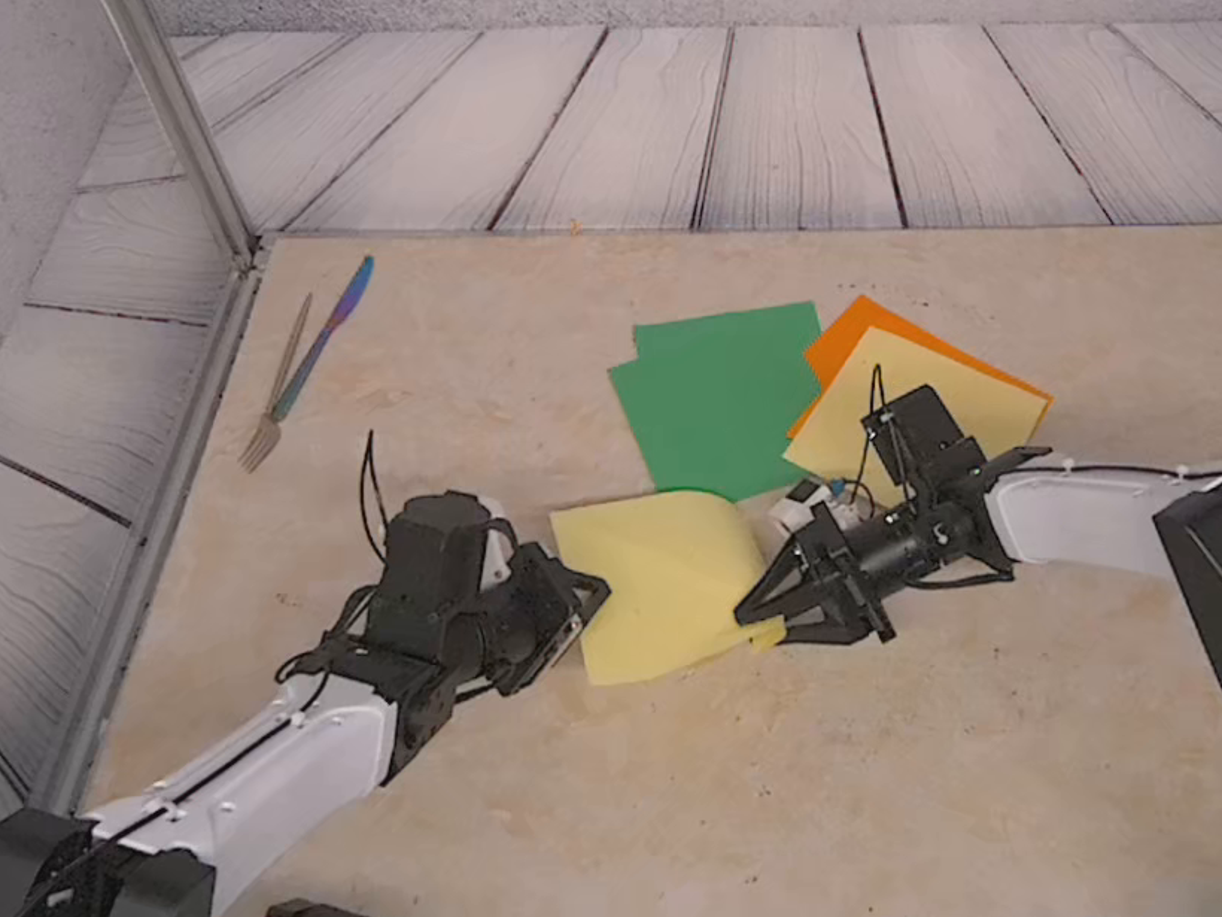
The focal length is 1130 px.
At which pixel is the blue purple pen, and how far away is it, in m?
(361, 281), 1.212 m
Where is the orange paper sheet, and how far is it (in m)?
(827, 355), 1.142 m
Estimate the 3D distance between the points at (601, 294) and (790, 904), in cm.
61.4
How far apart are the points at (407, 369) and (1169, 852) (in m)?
0.79
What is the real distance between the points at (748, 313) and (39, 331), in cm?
63.5
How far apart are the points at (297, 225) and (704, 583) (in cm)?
67.7
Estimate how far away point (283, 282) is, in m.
1.21
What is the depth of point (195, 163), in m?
1.17
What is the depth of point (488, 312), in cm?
117.1
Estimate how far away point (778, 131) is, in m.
1.18
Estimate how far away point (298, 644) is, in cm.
93.5
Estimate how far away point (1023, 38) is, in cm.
109.1
